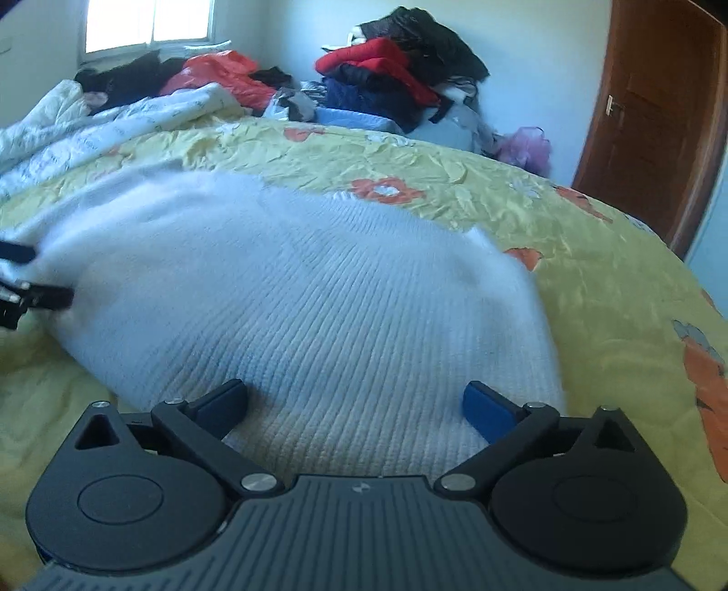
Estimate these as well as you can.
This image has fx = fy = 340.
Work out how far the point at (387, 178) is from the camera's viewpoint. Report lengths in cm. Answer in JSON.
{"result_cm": 44.8}
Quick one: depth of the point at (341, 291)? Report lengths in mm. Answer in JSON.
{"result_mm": 191}
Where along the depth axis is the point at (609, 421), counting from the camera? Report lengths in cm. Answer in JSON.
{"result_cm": 7.0}
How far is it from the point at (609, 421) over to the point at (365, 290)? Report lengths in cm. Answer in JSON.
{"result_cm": 14.6}
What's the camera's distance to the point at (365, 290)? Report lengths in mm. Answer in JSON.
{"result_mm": 195}
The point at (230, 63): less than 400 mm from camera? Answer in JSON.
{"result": false}
